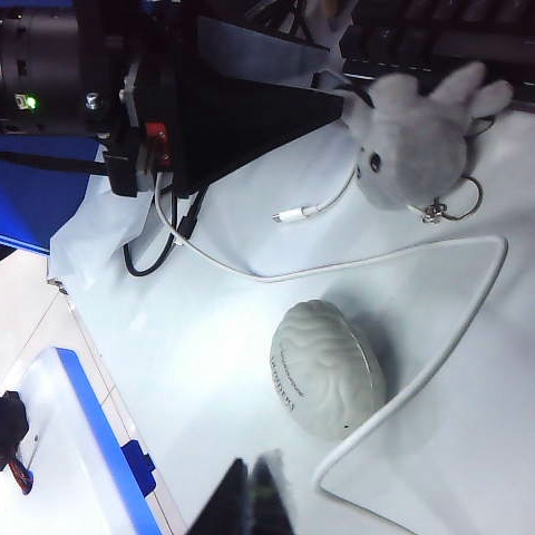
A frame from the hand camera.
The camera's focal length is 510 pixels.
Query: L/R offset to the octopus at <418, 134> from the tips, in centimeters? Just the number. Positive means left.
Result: -6
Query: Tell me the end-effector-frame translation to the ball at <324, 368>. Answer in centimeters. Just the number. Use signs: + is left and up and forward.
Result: (-2, -9, 12)
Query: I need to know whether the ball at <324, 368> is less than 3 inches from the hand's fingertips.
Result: Nope
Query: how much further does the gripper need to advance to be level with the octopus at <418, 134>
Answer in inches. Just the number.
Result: 7
